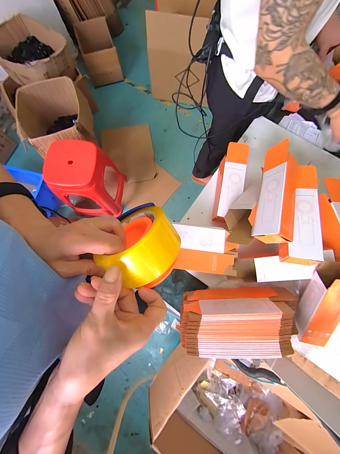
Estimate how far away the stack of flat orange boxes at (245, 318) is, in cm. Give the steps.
Edge pixels: (180, 321), (293, 323)
True size ~ 27.5 cm
Size in the image = sqrt((293 - 180)**2 + (323 - 321)**2) = 113 px
Focal length ~ 180 px
Distance from the camera = focal length * true size / size in the image = 180 * 27.5 / 113 = 43.8 cm
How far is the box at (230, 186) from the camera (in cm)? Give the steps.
Edge pixels: (235, 142), (223, 221)
True size ~ 23.8 cm
Size in the image = sqrt((235 - 223)**2 + (221 - 142)**2) = 80 px
Distance from the camera = focal length * true size / size in the image = 180 * 23.8 / 80 = 53.5 cm
